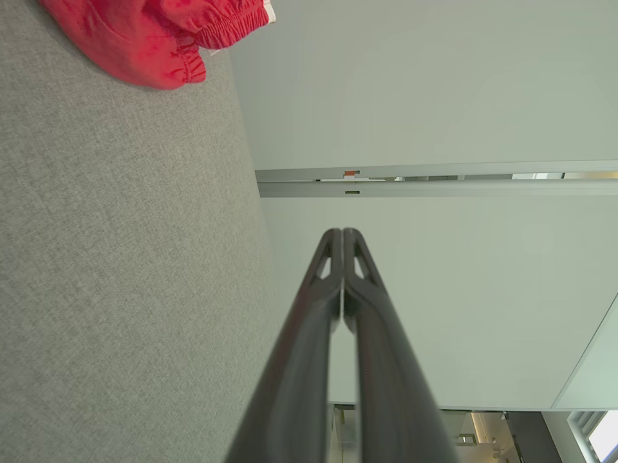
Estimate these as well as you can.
pixel (130,59) observed depth: 7 inches.
far object pixel (78,397) vs pixel (595,337): Pixel (595,337).
closer one (pixel (598,359), pixel (85,101)): Pixel (85,101).
pixel (215,175) distance from lens: 12 inches.
true distance pixel (595,337) to pixel (598,359): 5 inches.
sensor-to-pixel (180,216) distance: 10 inches.
pixel (85,101) to pixel (180,216) straight line: 4 inches.
